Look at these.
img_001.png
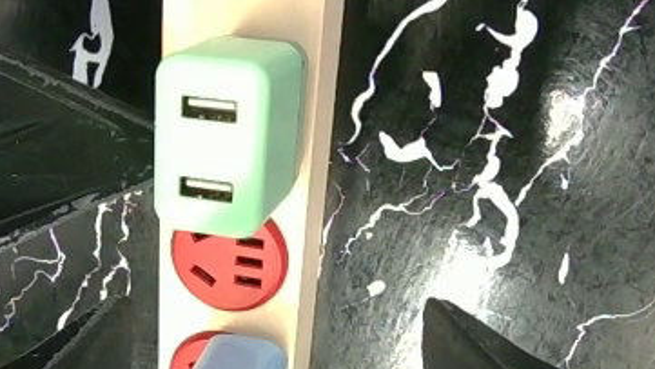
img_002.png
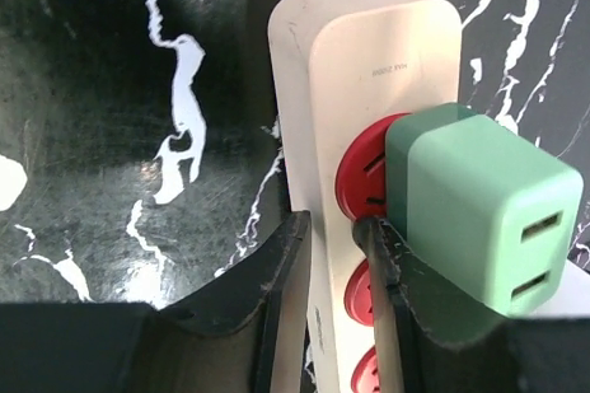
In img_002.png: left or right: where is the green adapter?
right
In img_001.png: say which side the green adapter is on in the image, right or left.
left
